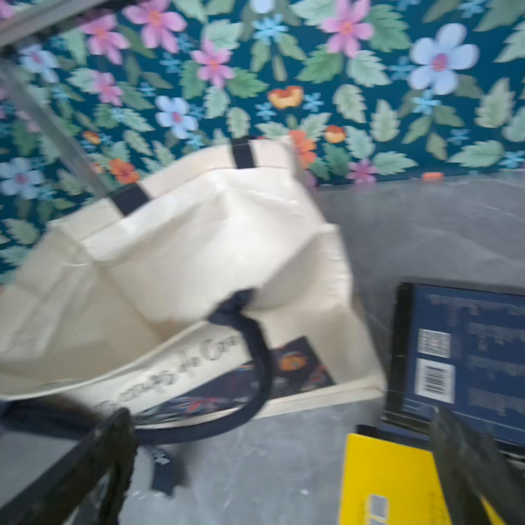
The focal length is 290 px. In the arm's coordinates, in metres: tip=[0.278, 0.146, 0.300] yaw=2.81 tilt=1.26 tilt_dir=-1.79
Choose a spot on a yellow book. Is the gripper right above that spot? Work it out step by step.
Yellow book: at (396, 468)
Spot straight below the gripper: (361, 513)
Error right in the image: about 0.036 m
Error up in the image: about 0.027 m
Image right, in the arm's axes = (cos(yaw), sin(yaw)) = (cos(2.81), sin(2.81)) = (-0.946, 0.326)
Image up, in the arm's axes = (-sin(yaw), cos(yaw)) = (-0.326, -0.946)
Move = error right * image right + error up * image up = 0.036 * (-0.946, 0.326) + 0.027 * (-0.326, -0.946) = (-0.043, -0.014) m
Goal = tip + move = (0.278, 0.146) + (-0.043, -0.014) = (0.235, 0.132) m
Distance to move = sqrt((-0.043)^2 + (-0.014)^2) = 0.045 m
Lined up (within 0.02 m)? 0.045 >= 0.02, so no
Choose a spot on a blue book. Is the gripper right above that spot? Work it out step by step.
Blue book: at (523, 355)
Spot straight below the gripper: (361, 513)
Error right in the image: about 0.177 m
Error up in the image: about 0.107 m
Image right, in the arm's axes = (cos(yaw), sin(yaw)) = (cos(2.81), sin(2.81)) = (-0.946, 0.326)
Image up, in the arm's axes = (-sin(yaw), cos(yaw)) = (-0.326, -0.946)
Move = error right * image right + error up * image up = 0.177 * (-0.946, 0.326) + 0.107 * (-0.326, -0.946) = (-0.202, -0.044) m
Goal = tip + move = (0.278, 0.146) + (-0.202, -0.044) = (0.076, 0.102) m
Distance to move = sqrt((-0.202)^2 + (-0.044)^2) = 0.207 m
Lined up (within 0.02 m)? 0.207 >= 0.02, so no
